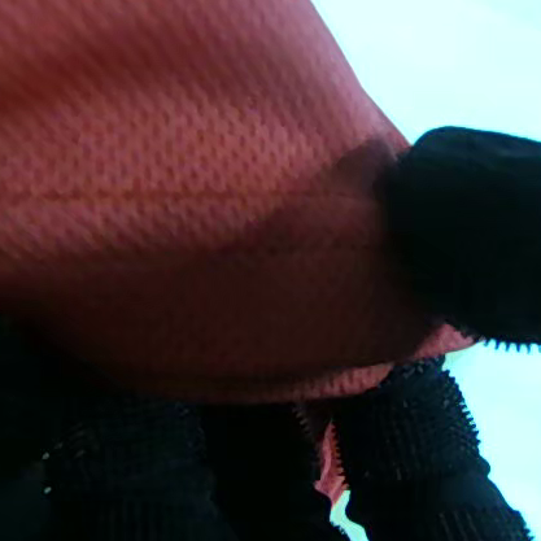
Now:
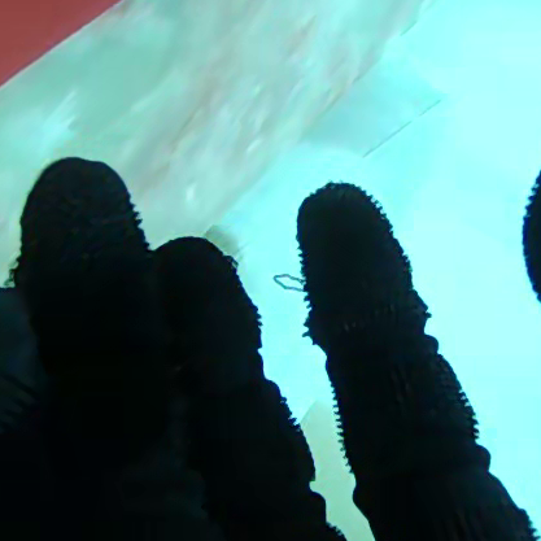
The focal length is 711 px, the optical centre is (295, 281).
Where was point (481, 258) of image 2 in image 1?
out of view
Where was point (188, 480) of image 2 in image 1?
on the gripper
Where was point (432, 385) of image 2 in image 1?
on the gripper
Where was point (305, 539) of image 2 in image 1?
on the gripper
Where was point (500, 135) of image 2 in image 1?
out of view
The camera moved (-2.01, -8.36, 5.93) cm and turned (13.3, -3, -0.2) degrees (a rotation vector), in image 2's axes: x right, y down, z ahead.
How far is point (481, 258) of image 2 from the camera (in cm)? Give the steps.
In image 1: out of view, so can't triangulate
Depth by eye ≈ 56.6 cm
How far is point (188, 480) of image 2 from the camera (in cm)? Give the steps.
In image 1: it moves with the camera, so can't triangulate
Depth by eye ≈ 9.2 cm
